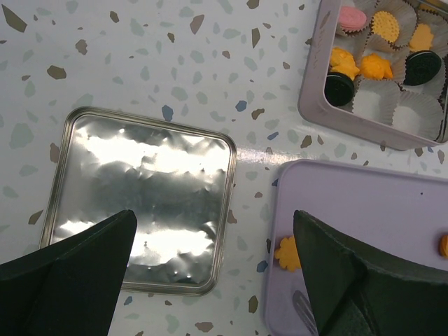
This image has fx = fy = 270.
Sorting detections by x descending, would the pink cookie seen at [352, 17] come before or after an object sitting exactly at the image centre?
before
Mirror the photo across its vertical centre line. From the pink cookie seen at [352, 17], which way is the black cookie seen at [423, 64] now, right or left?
left
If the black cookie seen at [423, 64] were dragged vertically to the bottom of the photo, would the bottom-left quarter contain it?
no
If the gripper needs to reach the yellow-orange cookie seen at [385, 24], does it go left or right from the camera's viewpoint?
right
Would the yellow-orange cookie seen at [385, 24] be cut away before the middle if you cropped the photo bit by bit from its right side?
yes
